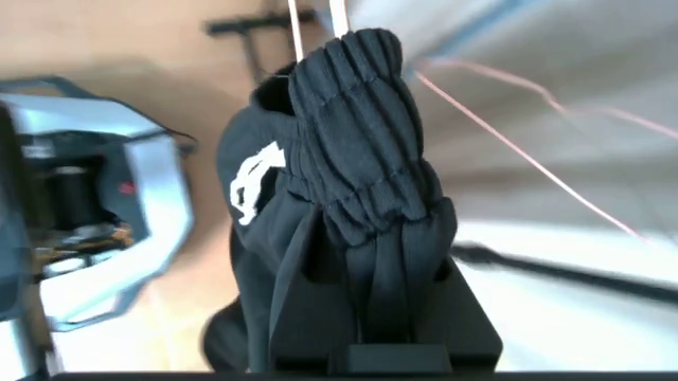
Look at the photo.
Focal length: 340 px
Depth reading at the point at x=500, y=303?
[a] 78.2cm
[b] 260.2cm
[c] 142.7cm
a

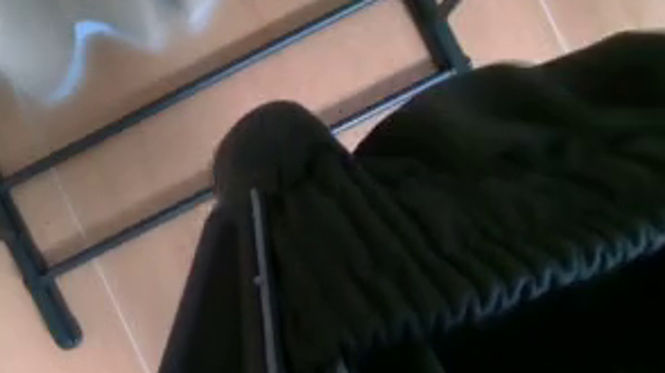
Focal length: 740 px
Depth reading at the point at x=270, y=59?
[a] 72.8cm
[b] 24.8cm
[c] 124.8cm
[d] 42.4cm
c

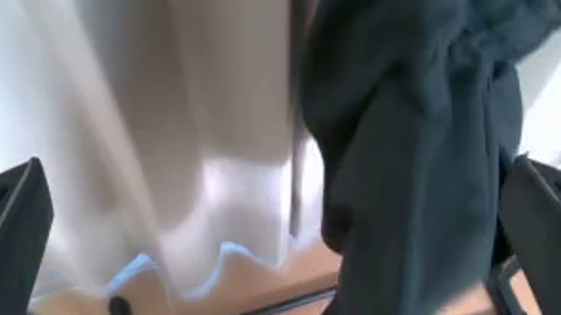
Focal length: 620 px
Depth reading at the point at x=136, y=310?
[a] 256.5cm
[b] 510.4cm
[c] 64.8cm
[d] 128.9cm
d

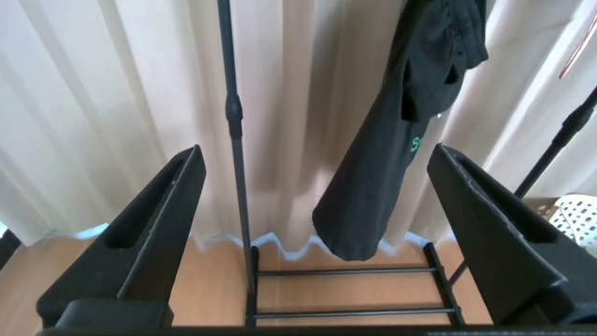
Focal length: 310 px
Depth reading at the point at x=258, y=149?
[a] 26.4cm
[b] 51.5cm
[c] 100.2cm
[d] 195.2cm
c

